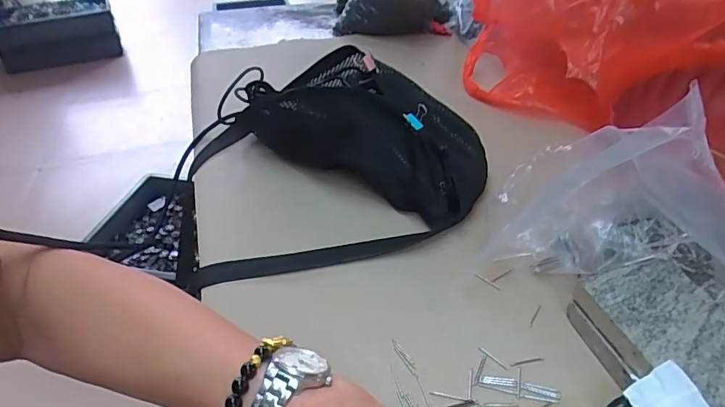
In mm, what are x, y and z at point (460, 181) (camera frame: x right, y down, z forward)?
(87, -20, 425)

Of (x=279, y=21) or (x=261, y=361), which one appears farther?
(x=279, y=21)

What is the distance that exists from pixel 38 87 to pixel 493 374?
8.600 feet

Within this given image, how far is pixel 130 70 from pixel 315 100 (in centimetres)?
222.7

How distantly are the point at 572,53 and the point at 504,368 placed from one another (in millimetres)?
406

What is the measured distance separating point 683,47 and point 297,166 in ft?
1.515

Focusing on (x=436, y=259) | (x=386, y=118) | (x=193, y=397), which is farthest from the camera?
(x=386, y=118)

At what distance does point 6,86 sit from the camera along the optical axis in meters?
2.273

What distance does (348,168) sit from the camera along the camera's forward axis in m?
0.485

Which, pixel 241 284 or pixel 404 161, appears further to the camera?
pixel 404 161

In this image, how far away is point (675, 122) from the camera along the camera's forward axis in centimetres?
24.7

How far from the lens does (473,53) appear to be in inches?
27.10

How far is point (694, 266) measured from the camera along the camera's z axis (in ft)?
1.206

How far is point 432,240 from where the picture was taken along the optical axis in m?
0.423

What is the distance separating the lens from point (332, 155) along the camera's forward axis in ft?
1.616

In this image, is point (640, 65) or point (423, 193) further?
point (640, 65)

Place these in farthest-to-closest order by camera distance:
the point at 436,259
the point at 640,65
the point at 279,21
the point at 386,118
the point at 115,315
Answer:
the point at 279,21, the point at 640,65, the point at 386,118, the point at 436,259, the point at 115,315

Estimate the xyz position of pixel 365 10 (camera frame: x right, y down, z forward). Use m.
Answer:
(0.004, -0.329, 0.816)

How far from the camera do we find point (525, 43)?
655 mm

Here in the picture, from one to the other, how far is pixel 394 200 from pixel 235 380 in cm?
26.4

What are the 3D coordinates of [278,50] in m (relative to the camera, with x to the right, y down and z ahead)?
(-0.146, -0.267, 0.834)

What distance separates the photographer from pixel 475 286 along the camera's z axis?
0.383 m

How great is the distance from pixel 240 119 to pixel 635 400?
17.04 inches
